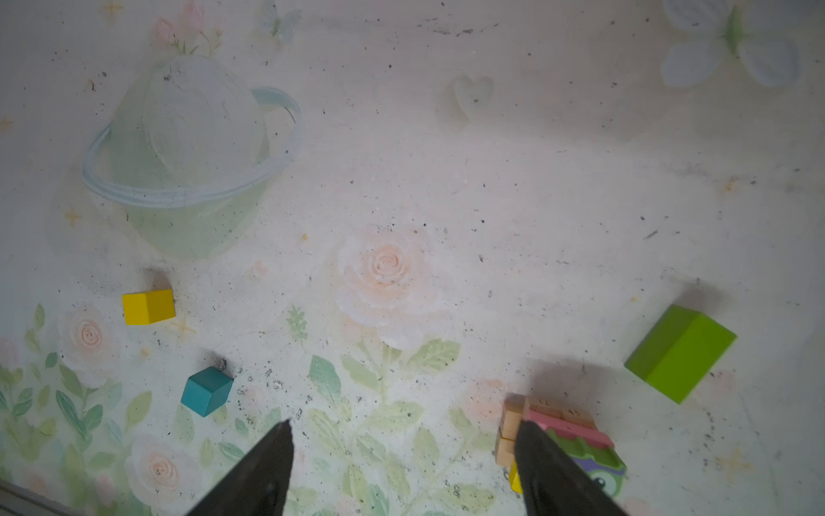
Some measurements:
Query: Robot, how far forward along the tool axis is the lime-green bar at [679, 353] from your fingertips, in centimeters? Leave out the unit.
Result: 10
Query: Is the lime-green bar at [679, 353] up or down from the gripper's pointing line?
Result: down
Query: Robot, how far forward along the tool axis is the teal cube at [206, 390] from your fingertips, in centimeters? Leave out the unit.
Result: 15
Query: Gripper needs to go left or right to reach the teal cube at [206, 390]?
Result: left
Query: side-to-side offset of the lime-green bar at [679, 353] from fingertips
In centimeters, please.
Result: right: 20
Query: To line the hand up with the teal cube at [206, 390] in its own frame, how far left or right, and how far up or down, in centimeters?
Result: left: 20, then down: 14
